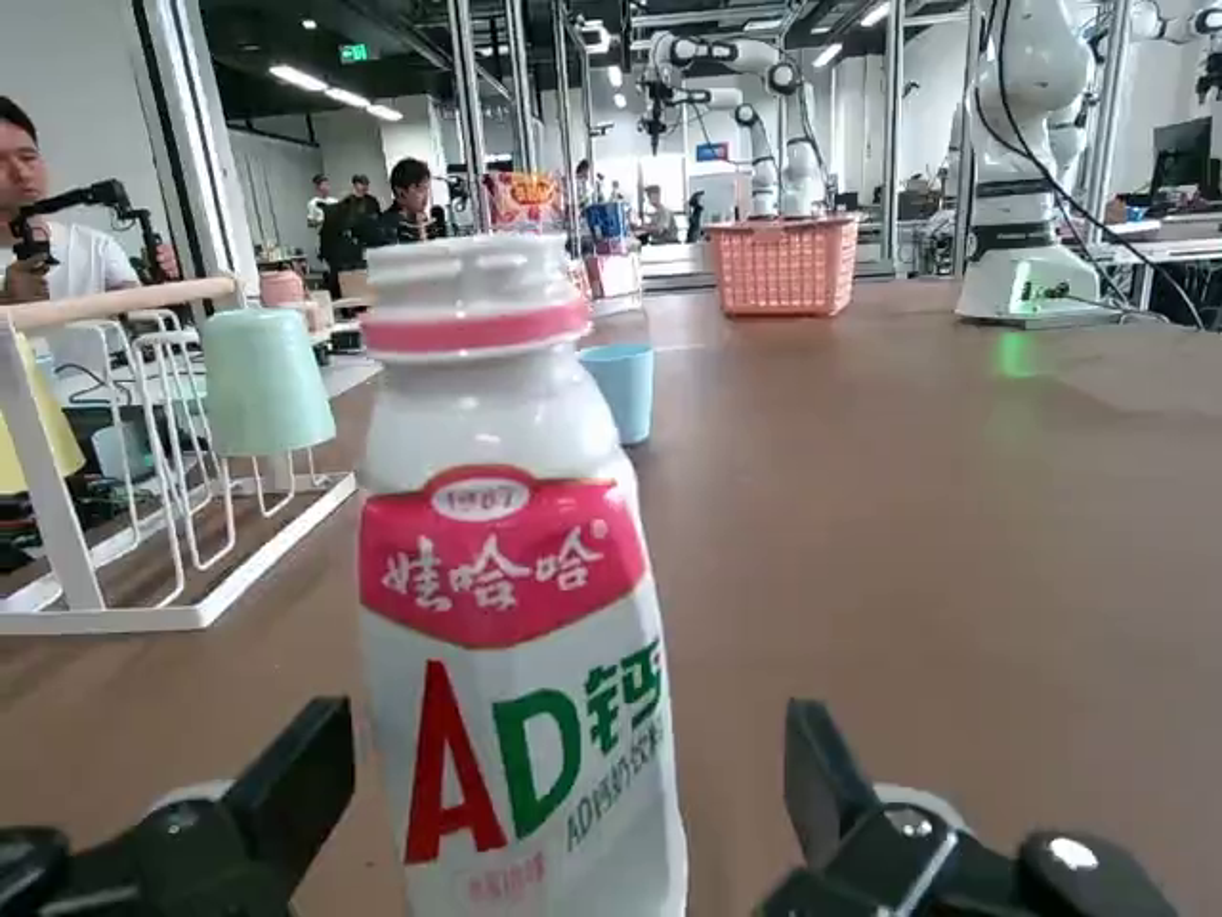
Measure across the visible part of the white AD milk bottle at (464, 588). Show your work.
Actual size ≈ 4.8 cm
Endpoints: (360, 600), (652, 568)
Apparent size = sqrt((652 - 360)^2 + (600 - 568)^2) = 294 px
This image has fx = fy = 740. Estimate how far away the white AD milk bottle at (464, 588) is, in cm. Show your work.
Distance = focal length * actual size / apparent size = 740 * 4.8 / 294 = 12.1 cm
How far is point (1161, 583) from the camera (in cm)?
37.8
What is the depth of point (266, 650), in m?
0.38
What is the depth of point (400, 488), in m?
0.12
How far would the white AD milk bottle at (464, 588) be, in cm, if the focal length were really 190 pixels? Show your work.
Distance = focal length * actual size / apparent size = 190 * 4.8 / 294 = 3.1 cm
